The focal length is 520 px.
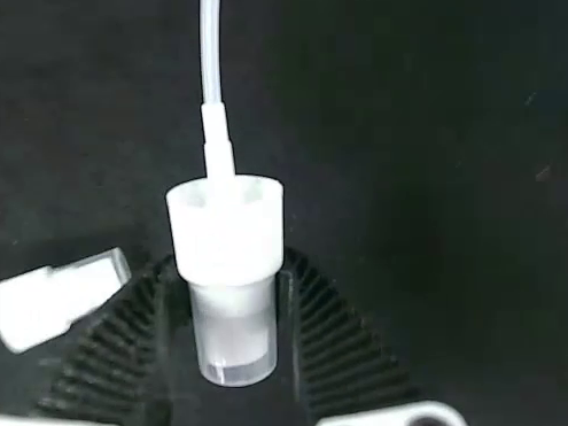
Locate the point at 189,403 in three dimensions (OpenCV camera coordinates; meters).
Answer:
(-0.035, 0.071, 0.195)

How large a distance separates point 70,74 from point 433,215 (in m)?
0.14

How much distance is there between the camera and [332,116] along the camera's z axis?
185 mm

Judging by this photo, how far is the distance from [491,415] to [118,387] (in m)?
0.17

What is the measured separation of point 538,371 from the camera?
208mm

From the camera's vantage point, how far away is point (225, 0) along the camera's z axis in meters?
0.17

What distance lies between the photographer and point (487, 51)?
18.7 cm

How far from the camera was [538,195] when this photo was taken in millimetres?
197

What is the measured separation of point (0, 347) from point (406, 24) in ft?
0.61

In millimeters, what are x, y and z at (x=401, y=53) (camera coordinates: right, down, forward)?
(41, -56, 184)

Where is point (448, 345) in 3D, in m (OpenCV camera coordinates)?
(0.061, 0.050, 0.203)

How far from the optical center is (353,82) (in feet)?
0.60

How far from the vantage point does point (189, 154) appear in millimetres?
182

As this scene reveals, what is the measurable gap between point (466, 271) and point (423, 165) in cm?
4.3

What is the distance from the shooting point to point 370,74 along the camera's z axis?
18.4cm

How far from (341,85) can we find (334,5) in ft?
0.09

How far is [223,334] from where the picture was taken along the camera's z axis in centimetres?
12.1

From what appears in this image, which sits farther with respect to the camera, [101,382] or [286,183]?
[286,183]

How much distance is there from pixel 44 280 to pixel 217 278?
9.1 cm

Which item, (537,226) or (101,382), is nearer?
(101,382)

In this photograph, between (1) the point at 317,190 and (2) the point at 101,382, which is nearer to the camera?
(2) the point at 101,382
